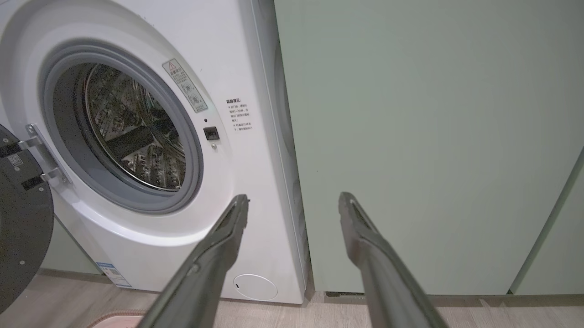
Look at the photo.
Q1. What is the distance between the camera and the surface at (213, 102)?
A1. 317 millimetres

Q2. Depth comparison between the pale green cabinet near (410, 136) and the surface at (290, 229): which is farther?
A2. The surface at (290, 229)

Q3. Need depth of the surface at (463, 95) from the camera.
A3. 275 millimetres

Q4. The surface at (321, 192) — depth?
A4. 373 millimetres

